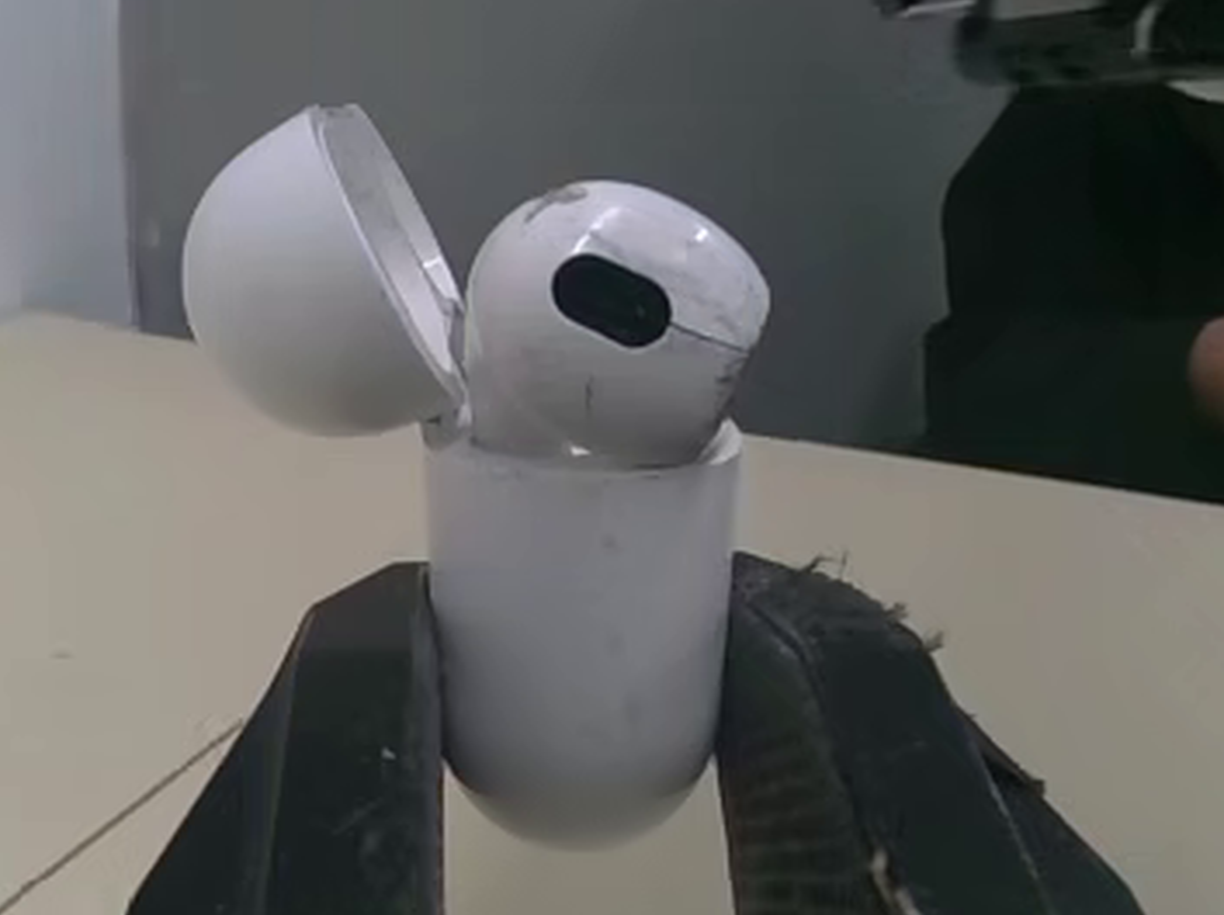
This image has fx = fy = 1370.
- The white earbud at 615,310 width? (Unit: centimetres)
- The physical width of the white earbud at 615,310 comes out to 1.7 cm.
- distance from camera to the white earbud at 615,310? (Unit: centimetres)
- The white earbud at 615,310 lies at roughly 7.5 cm from the camera.
